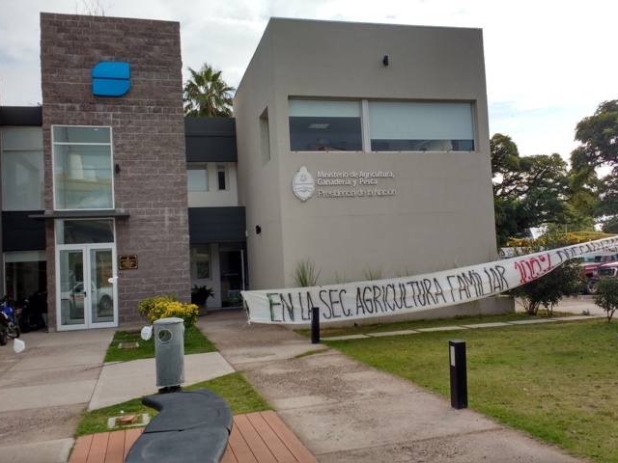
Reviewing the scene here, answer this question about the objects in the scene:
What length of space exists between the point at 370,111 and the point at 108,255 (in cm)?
823

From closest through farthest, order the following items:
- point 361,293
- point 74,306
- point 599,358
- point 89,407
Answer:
point 89,407, point 599,358, point 361,293, point 74,306

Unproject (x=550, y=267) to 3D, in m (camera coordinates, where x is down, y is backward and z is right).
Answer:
(0.86, -14.05, 5.77)

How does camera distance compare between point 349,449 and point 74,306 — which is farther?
point 74,306

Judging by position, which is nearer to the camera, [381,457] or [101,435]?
[381,457]

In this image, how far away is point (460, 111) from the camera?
1667 cm

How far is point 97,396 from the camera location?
26.6 ft

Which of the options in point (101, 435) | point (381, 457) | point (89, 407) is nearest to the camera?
point (381, 457)

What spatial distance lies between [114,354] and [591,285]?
1812 cm

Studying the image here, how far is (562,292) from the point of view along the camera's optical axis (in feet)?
49.0

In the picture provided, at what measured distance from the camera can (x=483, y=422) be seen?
593 cm

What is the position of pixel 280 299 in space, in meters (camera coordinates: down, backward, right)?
(1.43, -12.71, -0.59)

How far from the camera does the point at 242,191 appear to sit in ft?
68.9

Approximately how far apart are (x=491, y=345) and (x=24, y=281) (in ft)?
47.3

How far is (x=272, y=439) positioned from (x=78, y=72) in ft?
47.2

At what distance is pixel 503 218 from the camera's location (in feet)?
118

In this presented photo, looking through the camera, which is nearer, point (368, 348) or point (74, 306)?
point (368, 348)

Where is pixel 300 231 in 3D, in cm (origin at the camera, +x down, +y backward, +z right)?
(-1, -1513, -20)

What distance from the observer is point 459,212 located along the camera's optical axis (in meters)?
16.2

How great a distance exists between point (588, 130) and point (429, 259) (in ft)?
16.6

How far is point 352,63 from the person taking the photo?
15.6 m

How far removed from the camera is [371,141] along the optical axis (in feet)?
51.6

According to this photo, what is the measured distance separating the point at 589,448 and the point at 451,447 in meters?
1.16
